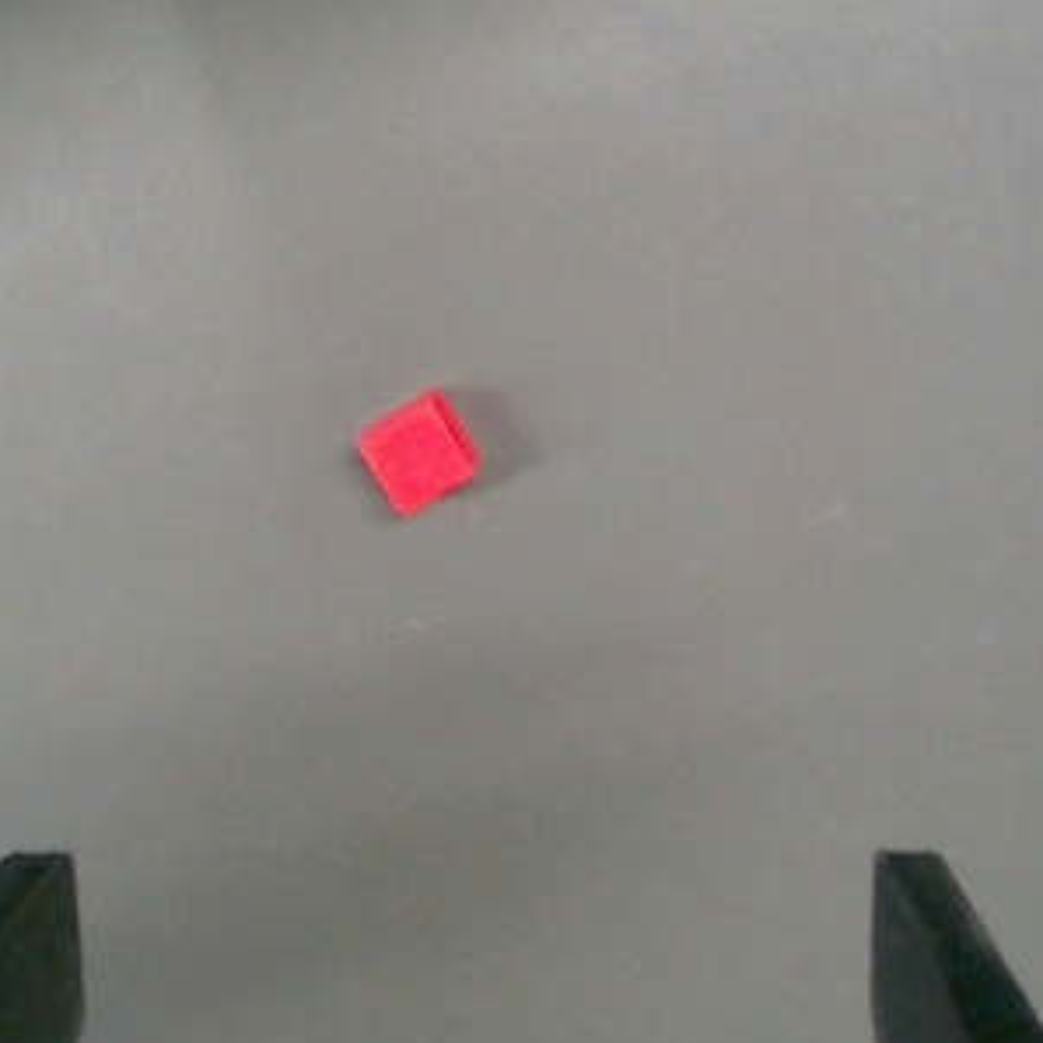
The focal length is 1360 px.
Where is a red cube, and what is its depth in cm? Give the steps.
Position in the image: (425, 456)
Edges: (375, 479), (463, 428)
Apparent size = √((463 - 375)² + (479 - 428)²) = 102 px
Physical size ≈ 4.2 cm
Distance = focal length · physical size / apparent size = 1360 · 4.2 / 102 = 56.0 cm
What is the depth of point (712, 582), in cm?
59.4
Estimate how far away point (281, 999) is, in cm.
63.3
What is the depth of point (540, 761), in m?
0.610
